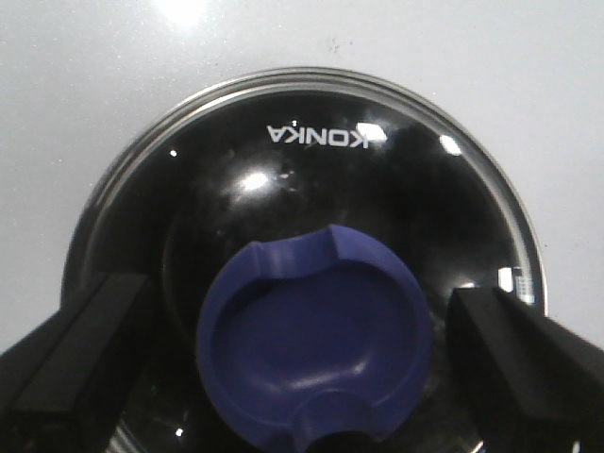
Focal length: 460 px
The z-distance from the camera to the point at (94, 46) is 25.6 cm.
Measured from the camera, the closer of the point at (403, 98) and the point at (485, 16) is the point at (403, 98).
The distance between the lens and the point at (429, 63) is 26.0 cm.
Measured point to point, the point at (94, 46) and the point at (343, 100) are 16.4 cm apart.
